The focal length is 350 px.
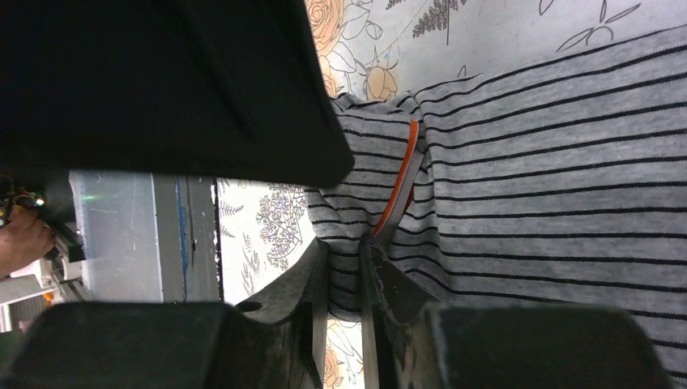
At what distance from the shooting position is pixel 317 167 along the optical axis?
0.10 meters

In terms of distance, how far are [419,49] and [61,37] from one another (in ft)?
0.38

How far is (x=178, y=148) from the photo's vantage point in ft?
0.23

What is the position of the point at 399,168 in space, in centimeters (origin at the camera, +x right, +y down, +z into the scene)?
(2.0, -1.1, 13.3)

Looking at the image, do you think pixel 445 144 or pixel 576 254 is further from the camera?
pixel 445 144

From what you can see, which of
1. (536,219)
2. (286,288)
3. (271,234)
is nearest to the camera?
(286,288)

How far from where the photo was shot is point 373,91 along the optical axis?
0.512ft

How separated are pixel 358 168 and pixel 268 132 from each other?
51 mm

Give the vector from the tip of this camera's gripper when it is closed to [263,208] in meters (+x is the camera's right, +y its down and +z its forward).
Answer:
(-0.053, -0.012, 0.076)

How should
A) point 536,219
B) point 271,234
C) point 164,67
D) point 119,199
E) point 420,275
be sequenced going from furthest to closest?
point 119,199
point 271,234
point 420,275
point 536,219
point 164,67

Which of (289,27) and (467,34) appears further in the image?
(467,34)

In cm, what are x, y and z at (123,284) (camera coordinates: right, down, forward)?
(-30.3, 11.7, 47.0)

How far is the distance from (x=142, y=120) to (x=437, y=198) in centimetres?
9.6

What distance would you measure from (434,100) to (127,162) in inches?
4.08

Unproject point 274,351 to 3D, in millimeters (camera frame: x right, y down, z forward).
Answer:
(-10, 21, 48)

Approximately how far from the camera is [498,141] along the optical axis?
115mm

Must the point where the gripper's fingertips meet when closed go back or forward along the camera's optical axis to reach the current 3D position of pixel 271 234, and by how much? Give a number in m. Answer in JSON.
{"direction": "forward", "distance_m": 0.072}

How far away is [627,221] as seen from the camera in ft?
0.31

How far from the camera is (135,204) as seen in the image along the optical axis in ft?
1.30

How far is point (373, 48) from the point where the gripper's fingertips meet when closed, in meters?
0.09

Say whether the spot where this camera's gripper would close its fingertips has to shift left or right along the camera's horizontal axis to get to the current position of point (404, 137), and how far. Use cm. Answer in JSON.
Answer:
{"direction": "right", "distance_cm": 2.2}

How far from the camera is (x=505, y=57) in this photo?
11.7 cm

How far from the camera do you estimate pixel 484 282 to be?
0.389 feet

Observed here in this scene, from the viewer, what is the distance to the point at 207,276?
29.0 cm

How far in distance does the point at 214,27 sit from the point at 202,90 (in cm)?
1.3

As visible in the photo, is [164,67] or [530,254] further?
[530,254]

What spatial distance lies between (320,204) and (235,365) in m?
0.10
